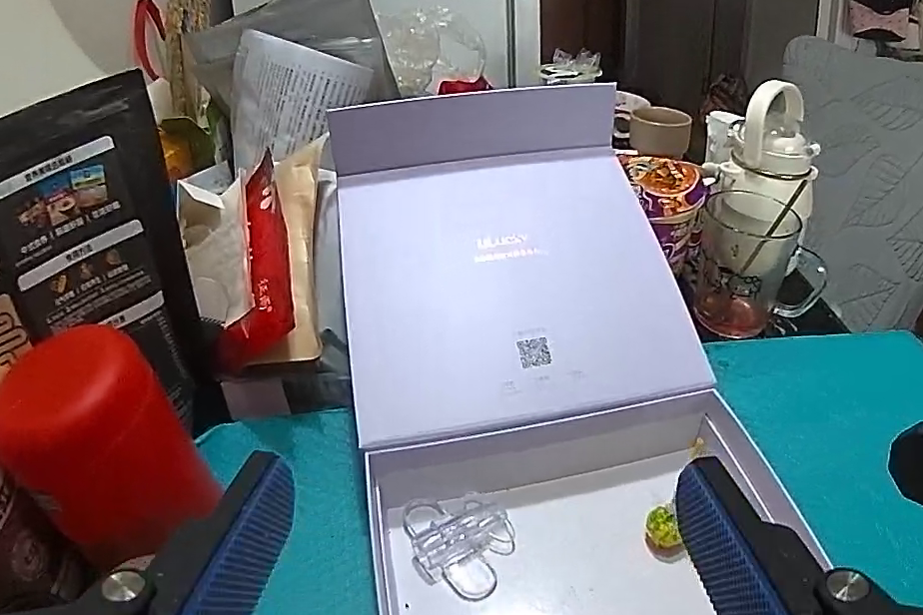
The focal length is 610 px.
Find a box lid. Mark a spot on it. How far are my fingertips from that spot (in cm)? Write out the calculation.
Where the fingertips would meet: pixel (476, 456), depth ~ 13.1 cm
Box lid: pixel (511, 290), depth ~ 40.0 cm
Forward = object depth - fingertip depth = 40.0 - 13.1 = 26.9 cm
Right of the fingertips ~ 2.3 cm
Down from the fingertips ~ -3.9 cm
Straight-line distance = sqrt(forward**2 + right**2 + down**2) = sqrt(26.9**2 + 2.3**2 + (-3.9)**2) = 27.3 cm
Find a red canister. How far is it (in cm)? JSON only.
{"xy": [84, 424], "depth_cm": 23.8}
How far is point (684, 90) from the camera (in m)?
3.106
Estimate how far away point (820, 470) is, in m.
0.366
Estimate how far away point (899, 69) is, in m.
0.693
